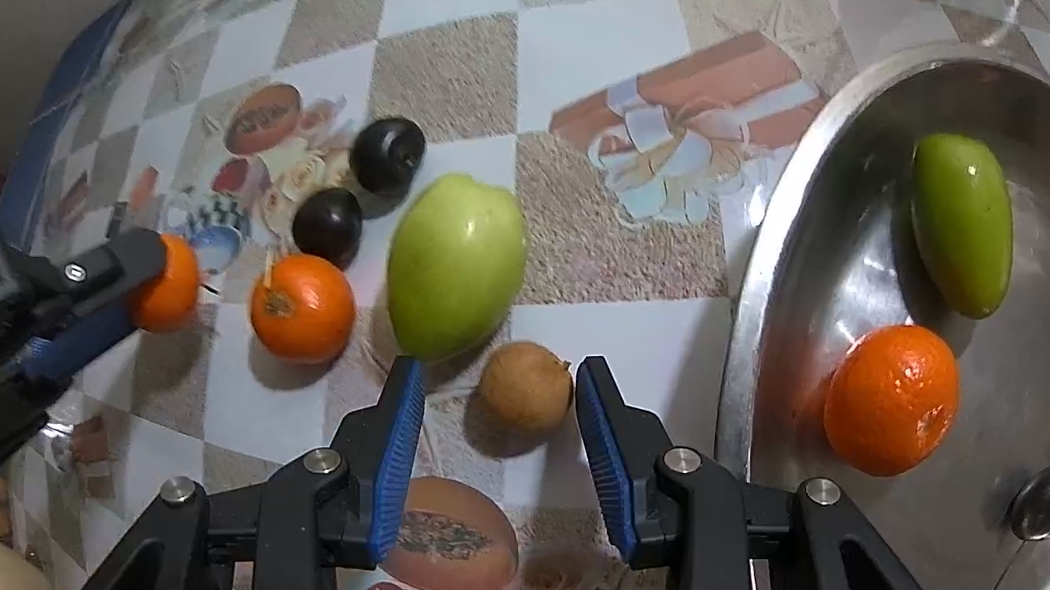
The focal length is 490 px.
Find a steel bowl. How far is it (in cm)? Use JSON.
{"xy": [834, 263], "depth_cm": 11.6}
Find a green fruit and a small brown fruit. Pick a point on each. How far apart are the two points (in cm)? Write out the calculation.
Green fruit: pixel (455, 260), depth ≈ 12.2 cm
Small brown fruit: pixel (526, 381), depth ≈ 12.0 cm
Difference in the image plane ≈ 3.6 cm
Depth difference = 12.2 - 12.0 = 0.2 cm
Distance = √(difference in the image plane² + depth difference²) = √(3.6² + 0.2²) = 3.6 cm
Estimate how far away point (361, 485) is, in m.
0.07
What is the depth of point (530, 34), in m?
0.18
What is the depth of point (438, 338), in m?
0.12
